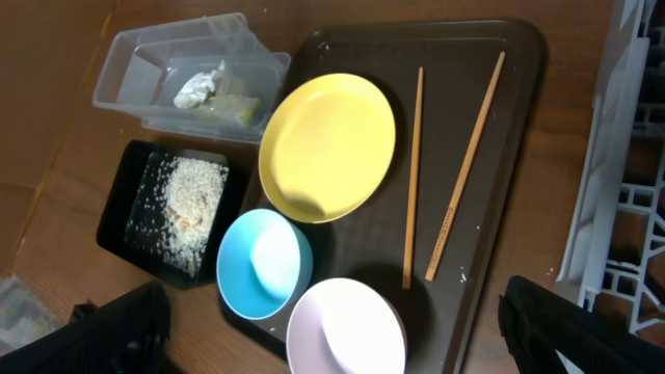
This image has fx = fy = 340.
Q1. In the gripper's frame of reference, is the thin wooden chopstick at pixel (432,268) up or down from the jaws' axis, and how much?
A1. Move 133 mm down.

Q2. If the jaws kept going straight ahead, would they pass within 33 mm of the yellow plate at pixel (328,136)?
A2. no

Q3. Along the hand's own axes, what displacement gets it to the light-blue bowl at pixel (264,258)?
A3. It's 83 mm left, 186 mm down and 272 mm forward in the gripper's frame.

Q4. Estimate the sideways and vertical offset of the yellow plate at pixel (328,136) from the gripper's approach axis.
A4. Aligning the claw with the yellow plate at pixel (328,136) in the gripper's own frame takes 3 mm left and 47 mm down.

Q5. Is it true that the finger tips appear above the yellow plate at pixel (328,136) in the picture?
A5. No.

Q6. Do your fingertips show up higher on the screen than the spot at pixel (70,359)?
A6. Yes.

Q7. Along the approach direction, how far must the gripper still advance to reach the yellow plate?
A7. Around 331 mm forward.

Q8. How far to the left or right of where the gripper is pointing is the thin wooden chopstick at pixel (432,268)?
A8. I'd say 97 mm right.

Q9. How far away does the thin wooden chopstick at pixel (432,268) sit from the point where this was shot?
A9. 319 mm, roughly.

